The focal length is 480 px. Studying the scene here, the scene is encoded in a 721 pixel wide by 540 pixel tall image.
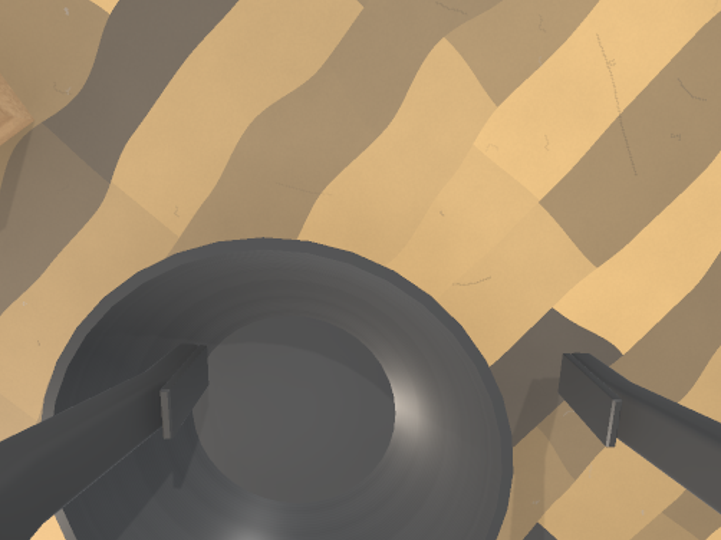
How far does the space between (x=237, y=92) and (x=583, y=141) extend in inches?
4.15

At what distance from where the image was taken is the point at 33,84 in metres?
0.14

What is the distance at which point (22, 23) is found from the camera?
14.0 cm

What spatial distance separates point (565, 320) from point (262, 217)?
0.10 meters

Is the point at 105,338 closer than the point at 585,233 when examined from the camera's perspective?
Yes

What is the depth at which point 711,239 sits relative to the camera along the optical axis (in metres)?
0.15

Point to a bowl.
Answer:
(292,407)

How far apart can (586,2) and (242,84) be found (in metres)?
0.10

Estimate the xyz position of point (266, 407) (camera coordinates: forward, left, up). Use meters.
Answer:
(0.159, 0.031, -0.046)

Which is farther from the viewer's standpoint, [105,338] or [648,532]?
[648,532]

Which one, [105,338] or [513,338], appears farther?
[513,338]

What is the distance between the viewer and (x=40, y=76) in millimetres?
143

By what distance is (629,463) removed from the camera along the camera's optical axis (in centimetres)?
16.5

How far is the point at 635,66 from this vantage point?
13.9 centimetres

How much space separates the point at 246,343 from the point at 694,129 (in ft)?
0.50

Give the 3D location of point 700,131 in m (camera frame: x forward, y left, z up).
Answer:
(0.142, -0.102, 0.042)

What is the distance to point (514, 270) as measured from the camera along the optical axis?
0.498ft

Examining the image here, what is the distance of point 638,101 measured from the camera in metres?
0.14
